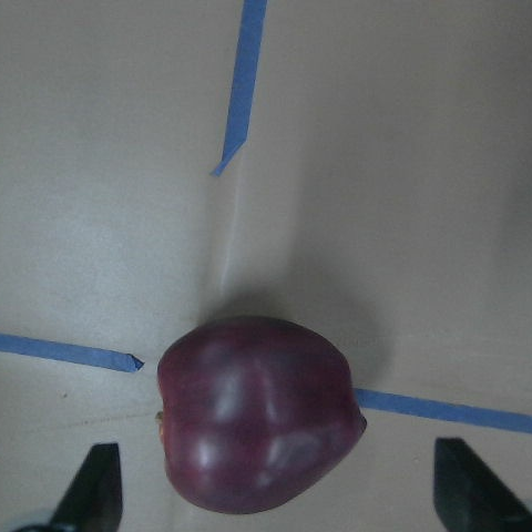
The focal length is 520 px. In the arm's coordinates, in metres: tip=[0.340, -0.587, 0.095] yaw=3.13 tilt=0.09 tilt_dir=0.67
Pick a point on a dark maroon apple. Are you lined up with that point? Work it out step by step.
Dark maroon apple: pixel (256, 417)
Spot straight below the gripper: (273, 405)
Gap right in the picture ≈ -0.007 m
Gap up in the picture ≈ -0.004 m
Picture right, in the arm's axes = (cos(yaw), sin(yaw)) = (cos(3.13), sin(3.13)) = (-1.000, 0.012)
Picture up, in the arm's axes = (-sin(yaw), cos(yaw)) = (-0.012, -1.000)
Move = gap right × picture right + gap up × picture up = -0.007 × (-1.000, 0.012) + (-0.004) × (-0.012, -1.000) = (0.007, 0.004) m
Goal = tip + move = (0.340, -0.587) + (0.007, 0.004) = (0.347, -0.583) m
Length of the move = √(0.007² + 0.004²) = 0.008 m
Lined up (within 0.02 m)? 0.008 < 0.02, so yes
